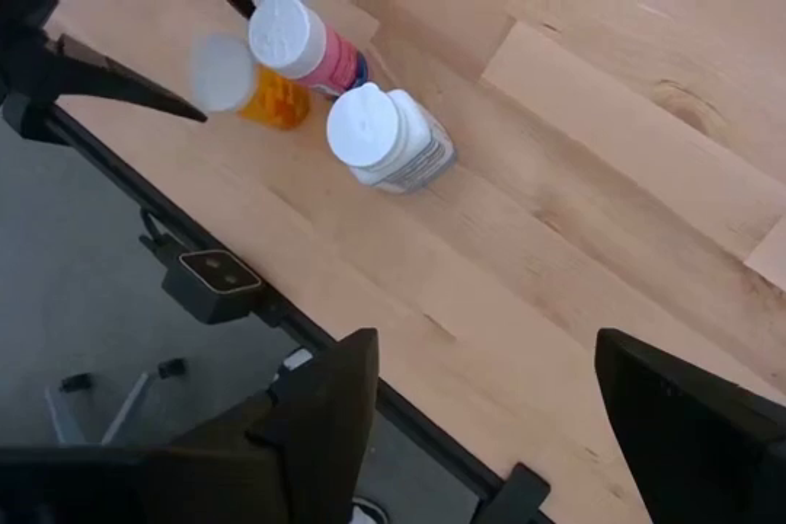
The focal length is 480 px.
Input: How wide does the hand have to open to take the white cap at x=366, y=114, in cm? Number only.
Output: 3.9
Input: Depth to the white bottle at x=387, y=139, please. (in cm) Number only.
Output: 22.9
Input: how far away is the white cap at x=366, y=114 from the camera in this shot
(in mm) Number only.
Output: 231
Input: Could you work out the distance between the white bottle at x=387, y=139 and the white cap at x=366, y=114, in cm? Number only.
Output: 1.7
